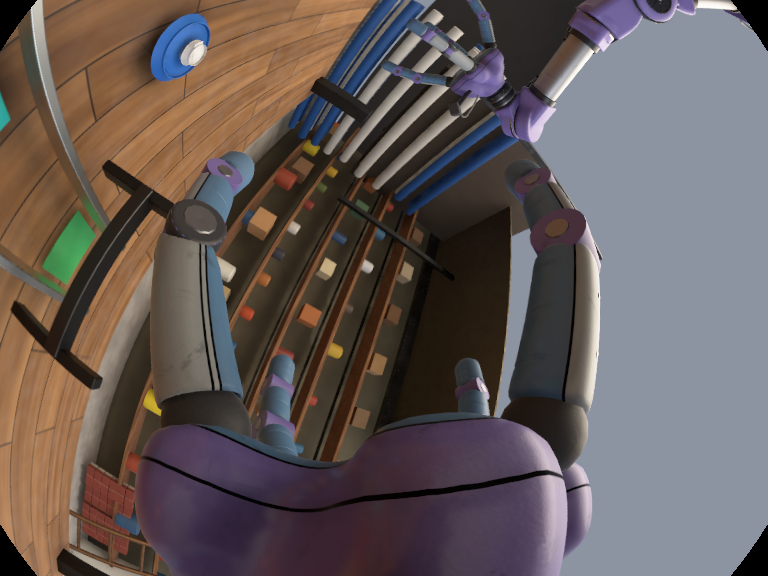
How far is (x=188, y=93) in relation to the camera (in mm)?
281

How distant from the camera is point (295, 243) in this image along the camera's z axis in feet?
11.354

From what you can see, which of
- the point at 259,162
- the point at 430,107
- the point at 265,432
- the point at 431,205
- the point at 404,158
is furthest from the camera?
the point at 431,205

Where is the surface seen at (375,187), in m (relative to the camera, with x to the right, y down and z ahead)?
(-0.123, -1.455, 3.751)

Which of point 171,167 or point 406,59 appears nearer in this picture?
point 171,167

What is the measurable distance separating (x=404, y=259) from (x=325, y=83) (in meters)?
3.659

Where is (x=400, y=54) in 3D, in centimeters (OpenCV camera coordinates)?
(16.6, -234.2, 201.6)

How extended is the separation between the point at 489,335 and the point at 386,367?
1590 millimetres

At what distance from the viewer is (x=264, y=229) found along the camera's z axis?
2.689 m

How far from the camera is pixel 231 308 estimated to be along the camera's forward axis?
2.789 m

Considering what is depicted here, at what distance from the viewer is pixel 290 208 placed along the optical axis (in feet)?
11.624

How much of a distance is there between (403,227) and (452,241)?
88.8 centimetres

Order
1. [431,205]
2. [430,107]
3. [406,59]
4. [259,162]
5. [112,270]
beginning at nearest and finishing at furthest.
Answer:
[112,270] < [430,107] < [259,162] < [431,205] < [406,59]

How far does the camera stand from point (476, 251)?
372.2cm

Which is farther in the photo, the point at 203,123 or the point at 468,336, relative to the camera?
the point at 468,336

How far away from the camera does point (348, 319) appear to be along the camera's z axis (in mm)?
3611

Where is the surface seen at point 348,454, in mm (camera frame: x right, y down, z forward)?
(-460, 2159, 3050)

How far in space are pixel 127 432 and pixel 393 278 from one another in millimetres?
3801

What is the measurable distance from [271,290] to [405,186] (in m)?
2.254

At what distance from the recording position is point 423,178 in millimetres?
3327

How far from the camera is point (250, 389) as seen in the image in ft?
8.322

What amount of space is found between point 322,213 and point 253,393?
2.631 metres

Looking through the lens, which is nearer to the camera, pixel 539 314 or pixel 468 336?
pixel 539 314
